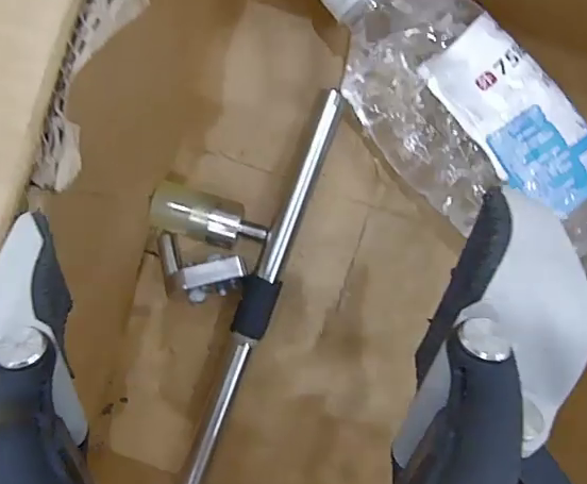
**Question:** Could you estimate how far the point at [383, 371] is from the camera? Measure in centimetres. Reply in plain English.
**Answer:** The camera is 28.5 centimetres from the point at [383, 371].

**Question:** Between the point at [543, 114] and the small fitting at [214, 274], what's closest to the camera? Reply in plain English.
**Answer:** Pretty sure it's the point at [543, 114].

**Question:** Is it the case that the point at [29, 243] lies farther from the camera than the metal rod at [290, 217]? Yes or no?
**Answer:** no

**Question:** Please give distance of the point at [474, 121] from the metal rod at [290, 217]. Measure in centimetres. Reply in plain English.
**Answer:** My estimate is 10.1 centimetres.

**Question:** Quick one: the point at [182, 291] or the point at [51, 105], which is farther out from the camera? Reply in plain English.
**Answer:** The point at [182, 291] lies farther out.

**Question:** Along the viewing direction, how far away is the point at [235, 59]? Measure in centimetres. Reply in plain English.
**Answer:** Around 26.8 centimetres.

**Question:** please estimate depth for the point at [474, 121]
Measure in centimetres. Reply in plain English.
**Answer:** 23.5 centimetres, roughly.

